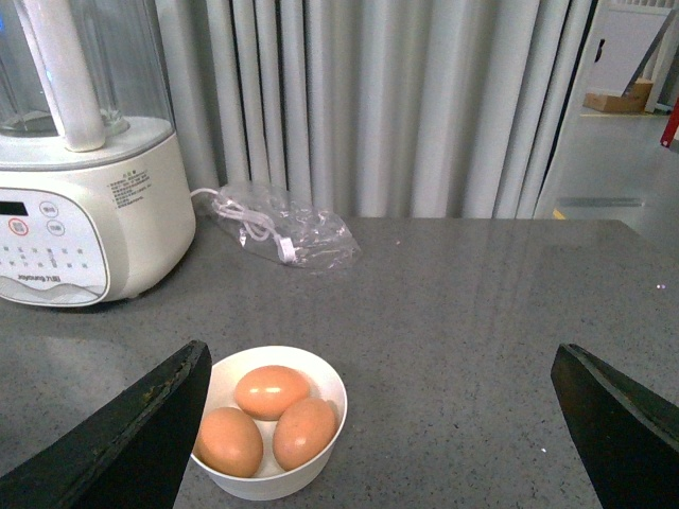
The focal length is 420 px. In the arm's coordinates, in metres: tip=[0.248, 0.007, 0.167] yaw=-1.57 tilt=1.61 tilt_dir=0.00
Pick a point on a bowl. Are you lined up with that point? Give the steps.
Bowl: pixel (272, 483)
Where the gripper would land if lowered vertically: below the picture
Error right in the picture ≈ -0.055 m
Error up in the picture ≈ 0.086 m
Picture right, in the arm's axes = (cos(yaw), sin(yaw)) = (cos(-1.57), sin(-1.57)) = (0.001, -1.000)
Picture up, in the arm's axes = (-sin(yaw), cos(yaw)) = (1.000, 0.001)
Move = error right × picture right + error up × picture up = -0.055 × (0.001, -1.000) + 0.086 × (1.000, 0.001) = (0.086, 0.055) m
New position = tip + move = (0.248, 0.007) + (0.086, 0.055) = (0.334, 0.062) m
Length of the move = √(0.086² + 0.055²) = 0.102 m
Lined up (within 0.02 m)? 0.102 ≥ 0.02, so no
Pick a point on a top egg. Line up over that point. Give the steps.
Top egg: pixel (270, 387)
Where the gripper would land if lowered vertically: below the picture
Error right in the picture ≈ -0.066 m
Error up in the picture ≈ 0.162 m
Picture right, in the arm's axes = (cos(yaw), sin(yaw)) = (cos(-1.57), sin(-1.57)) = (0.001, -1.000)
Picture up, in the arm's axes = (-sin(yaw), cos(yaw)) = (1.000, 0.001)
Move = error right × picture right + error up × picture up = -0.066 × (0.001, -1.000) + 0.162 × (1.000, 0.001) = (0.162, 0.066) m
New position = tip + move = (0.248, 0.007) + (0.162, 0.066) = (0.410, 0.073) m
Length of the move = √(0.162² + 0.066²) = 0.175 m
Lined up already (within 0.02 m)? 0.175 ≥ 0.02, so no
